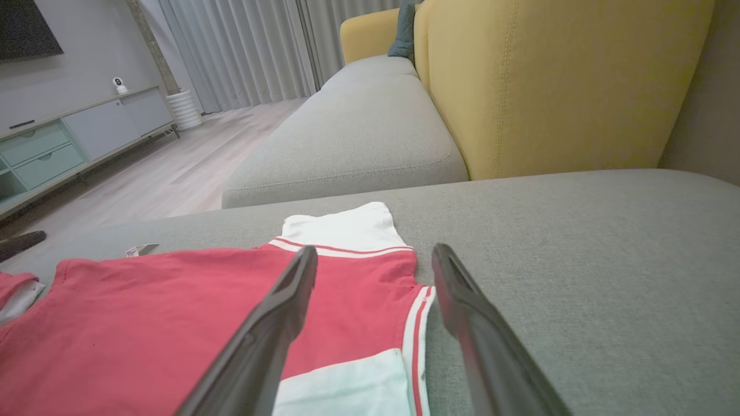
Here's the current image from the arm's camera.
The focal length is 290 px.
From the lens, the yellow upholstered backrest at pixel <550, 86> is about 41.3 centimeters away.
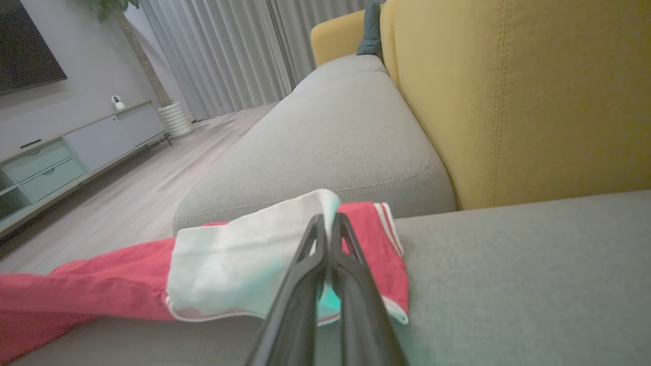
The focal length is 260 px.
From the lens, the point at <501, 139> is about 32.7 centimeters away.
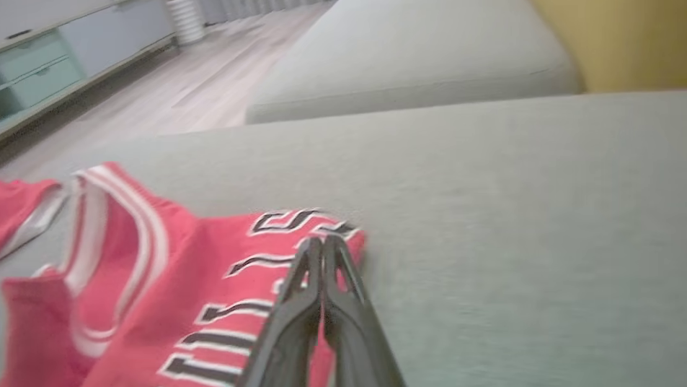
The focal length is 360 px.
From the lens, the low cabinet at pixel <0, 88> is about 172.2 centimeters away.
